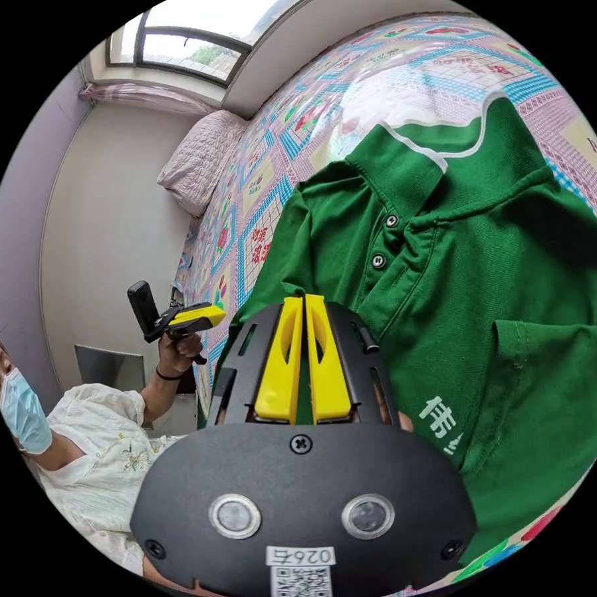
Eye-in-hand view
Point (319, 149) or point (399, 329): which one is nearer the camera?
point (399, 329)
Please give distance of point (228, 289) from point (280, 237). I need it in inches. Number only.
12.1
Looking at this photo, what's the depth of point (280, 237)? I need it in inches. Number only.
11.9
